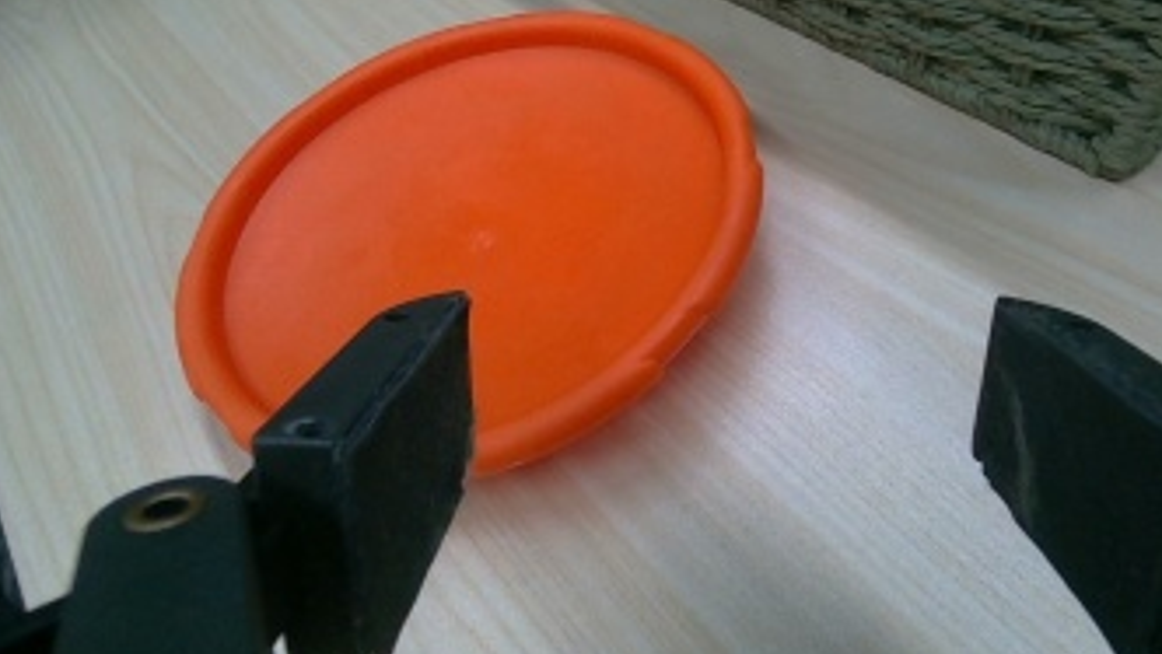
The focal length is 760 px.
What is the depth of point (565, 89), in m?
0.223
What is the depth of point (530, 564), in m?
0.155
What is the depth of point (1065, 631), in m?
0.132
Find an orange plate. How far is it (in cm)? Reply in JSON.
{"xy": [519, 166], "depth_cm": 21.5}
